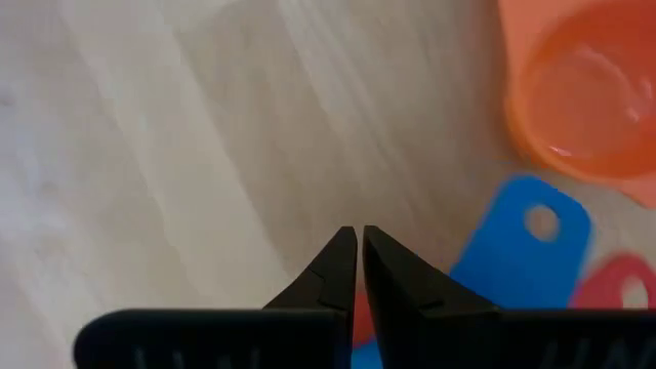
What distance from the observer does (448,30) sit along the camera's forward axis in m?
0.129

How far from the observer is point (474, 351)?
0.041 metres

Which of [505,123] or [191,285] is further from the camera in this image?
[191,285]

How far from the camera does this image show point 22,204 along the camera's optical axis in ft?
0.555

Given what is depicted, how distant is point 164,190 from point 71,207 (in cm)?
5.4

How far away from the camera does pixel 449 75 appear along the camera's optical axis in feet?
0.430

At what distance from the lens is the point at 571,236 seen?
0.130 metres

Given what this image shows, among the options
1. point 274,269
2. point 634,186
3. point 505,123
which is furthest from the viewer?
point 274,269

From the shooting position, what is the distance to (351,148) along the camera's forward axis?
0.140m

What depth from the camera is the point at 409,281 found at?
69 millimetres

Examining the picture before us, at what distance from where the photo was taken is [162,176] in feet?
0.509

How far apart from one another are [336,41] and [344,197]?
65 millimetres

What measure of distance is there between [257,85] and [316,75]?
2.6cm

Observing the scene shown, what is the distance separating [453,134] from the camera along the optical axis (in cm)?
13.3

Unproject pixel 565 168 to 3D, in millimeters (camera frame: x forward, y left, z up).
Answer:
(103, -73, 6)

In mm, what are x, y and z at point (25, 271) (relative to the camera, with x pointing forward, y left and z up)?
(174, 162, -44)

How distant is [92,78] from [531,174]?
0.198m

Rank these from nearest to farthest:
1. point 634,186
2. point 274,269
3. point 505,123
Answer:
point 634,186 < point 505,123 < point 274,269

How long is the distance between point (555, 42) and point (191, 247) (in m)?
0.169

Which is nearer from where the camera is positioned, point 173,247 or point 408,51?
point 408,51

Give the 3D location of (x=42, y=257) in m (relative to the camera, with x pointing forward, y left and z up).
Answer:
(0.171, 0.150, -0.037)

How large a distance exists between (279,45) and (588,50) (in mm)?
116

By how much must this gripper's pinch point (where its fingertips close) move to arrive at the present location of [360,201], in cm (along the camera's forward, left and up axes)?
(3.3, -0.2, 1.3)

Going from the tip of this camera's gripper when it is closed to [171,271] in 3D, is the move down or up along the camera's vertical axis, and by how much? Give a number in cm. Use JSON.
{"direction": "down", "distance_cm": 2.2}

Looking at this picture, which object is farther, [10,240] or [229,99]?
[10,240]

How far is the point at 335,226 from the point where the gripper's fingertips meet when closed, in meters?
0.037

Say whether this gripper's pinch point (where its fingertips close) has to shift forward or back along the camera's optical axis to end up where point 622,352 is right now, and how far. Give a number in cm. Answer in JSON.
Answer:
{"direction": "back", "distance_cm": 7.3}
